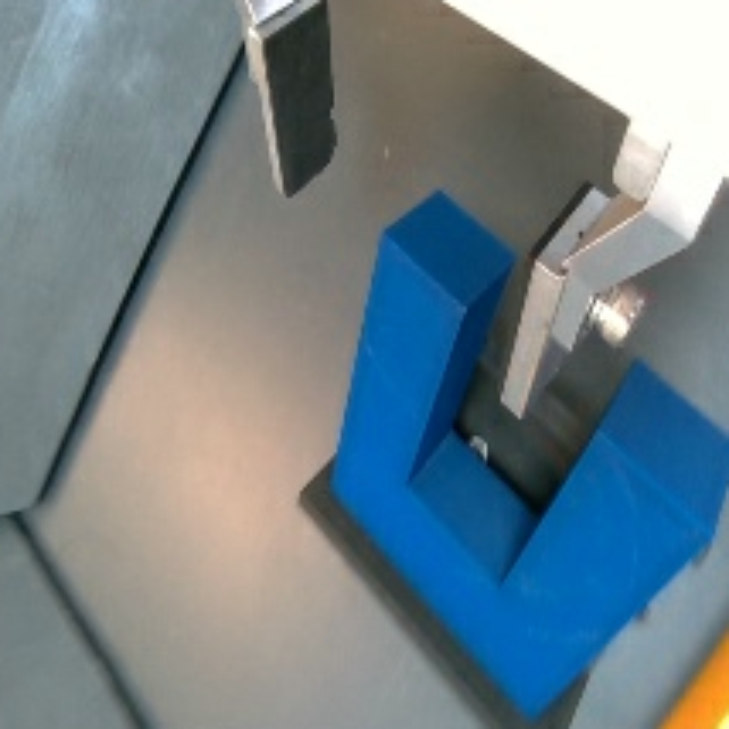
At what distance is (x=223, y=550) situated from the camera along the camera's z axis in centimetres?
27.5

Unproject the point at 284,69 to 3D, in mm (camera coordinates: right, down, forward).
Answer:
(-20, -55, 134)

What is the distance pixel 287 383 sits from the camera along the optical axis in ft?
0.873

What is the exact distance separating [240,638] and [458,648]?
0.404 ft

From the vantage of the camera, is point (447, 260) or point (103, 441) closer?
point (447, 260)

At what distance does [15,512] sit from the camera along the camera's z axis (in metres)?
0.333

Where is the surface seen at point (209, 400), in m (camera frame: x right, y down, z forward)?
(-0.082, 0.014, 0.283)

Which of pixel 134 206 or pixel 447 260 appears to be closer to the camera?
pixel 447 260

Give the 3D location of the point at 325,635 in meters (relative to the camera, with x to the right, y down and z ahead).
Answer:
(-0.019, 0.097, 0.251)

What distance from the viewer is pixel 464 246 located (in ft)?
0.508

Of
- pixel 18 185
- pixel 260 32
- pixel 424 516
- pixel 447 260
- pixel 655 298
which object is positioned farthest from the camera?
pixel 18 185

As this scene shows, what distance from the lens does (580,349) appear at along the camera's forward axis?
0.216 meters

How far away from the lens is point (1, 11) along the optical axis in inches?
9.90

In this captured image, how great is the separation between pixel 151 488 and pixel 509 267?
22.4 centimetres

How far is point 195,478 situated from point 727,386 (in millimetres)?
246

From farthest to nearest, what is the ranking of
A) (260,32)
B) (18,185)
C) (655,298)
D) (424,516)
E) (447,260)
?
(18,185), (655,298), (424,516), (447,260), (260,32)

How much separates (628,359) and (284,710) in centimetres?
19.9

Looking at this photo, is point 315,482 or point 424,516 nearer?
point 424,516

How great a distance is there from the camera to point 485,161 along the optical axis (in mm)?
236

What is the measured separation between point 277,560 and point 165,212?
158 millimetres

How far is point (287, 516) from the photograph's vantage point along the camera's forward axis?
0.262 meters

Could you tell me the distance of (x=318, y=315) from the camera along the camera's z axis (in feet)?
0.859

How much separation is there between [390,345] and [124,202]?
0.191 m
